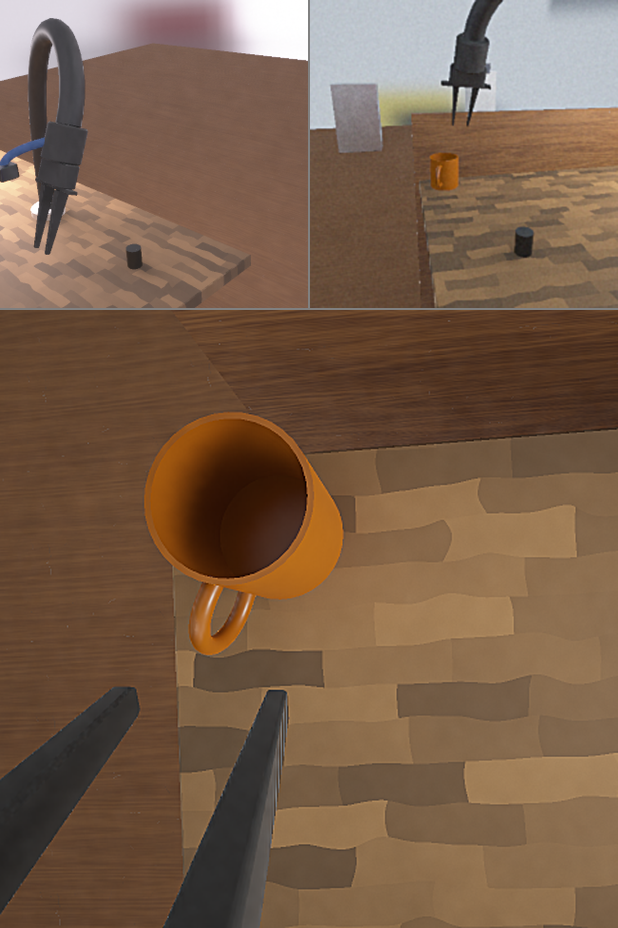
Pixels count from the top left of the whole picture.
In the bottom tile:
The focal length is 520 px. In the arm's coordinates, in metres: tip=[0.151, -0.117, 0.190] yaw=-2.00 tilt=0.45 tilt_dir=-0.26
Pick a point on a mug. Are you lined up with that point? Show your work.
Mug: pixel (240, 517)
Going straight down, the gripper lands at: (335, 662)
Error right in the image ≈ -0.061 m
Error up in the image ≈ 0.088 m
Image right, in the arm's axes = (cos(yaw), sin(yaw)) = (cos(-2.00), sin(-2.00)) = (-0.416, -0.909)
Image up, in the arm's axes = (-sin(yaw), cos(yaw)) = (0.909, -0.416)
Move = error right · image right + error up · image up = -0.061 · (-0.416, -0.909) + 0.088 · (0.909, -0.416) = (0.105, 0.019) m
New position = tip + move = (0.151, -0.117) + (0.105, 0.019) = (0.256, -0.098) m
Distance to move = √(0.105² + 0.019²) = 0.107 m
Lined up (within 0.02 m)? 0.107 ≥ 0.02, so no
